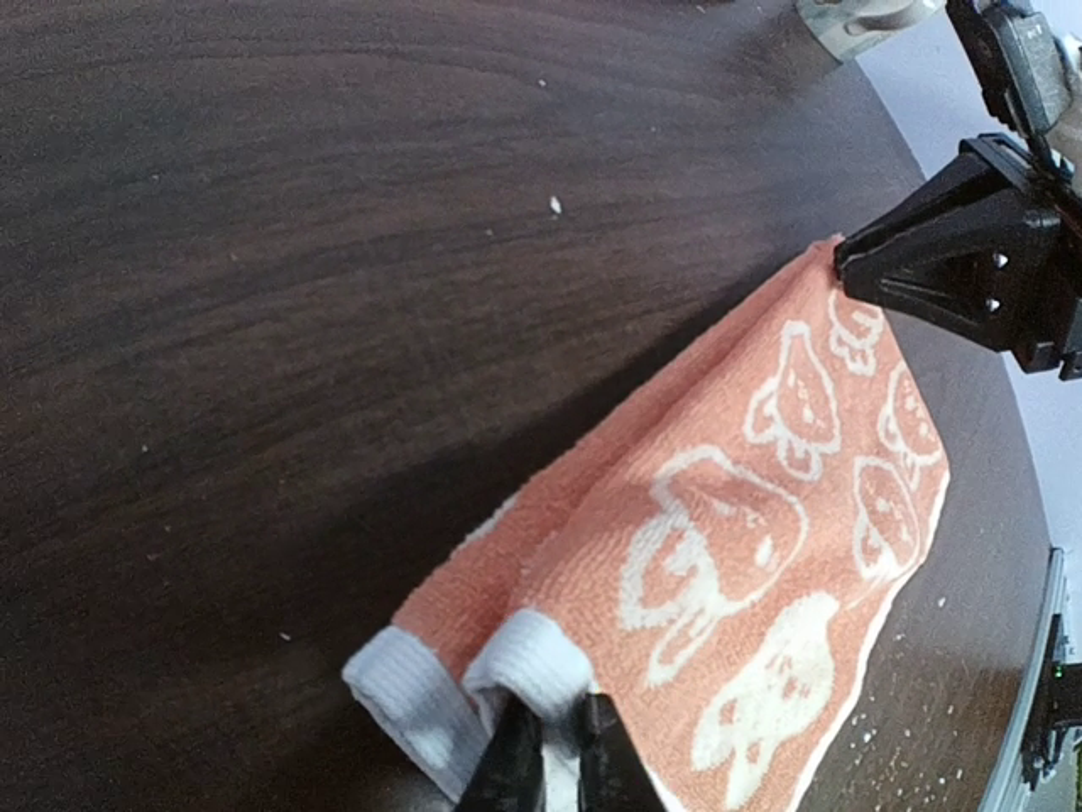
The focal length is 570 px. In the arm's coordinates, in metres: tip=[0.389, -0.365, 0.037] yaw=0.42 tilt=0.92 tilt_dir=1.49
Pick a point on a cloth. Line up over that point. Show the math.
Cloth: pixel (704, 565)
Going straight down, the gripper lands at: (561, 717)
Gap right in the picture ≈ 0.034 m
Gap up in the picture ≈ 0.029 m
Picture right, in the arm's axes = (cos(yaw), sin(yaw)) = (cos(0.42), sin(0.42)) = (0.913, 0.408)
Picture up, in the arm's axes = (-sin(yaw), cos(yaw)) = (-0.408, 0.913)
Move = gap right · picture right + gap up · picture up = 0.034 · (0.913, 0.408) + 0.029 · (-0.408, 0.913) = (0.019, 0.040) m
Goal = tip + move = (0.389, -0.365) + (0.019, 0.040) = (0.408, -0.325) m
Distance to move = √(0.019² + 0.040²) = 0.044 m
Already lined up (within 0.02 m)? 0.044 ≥ 0.02, so no
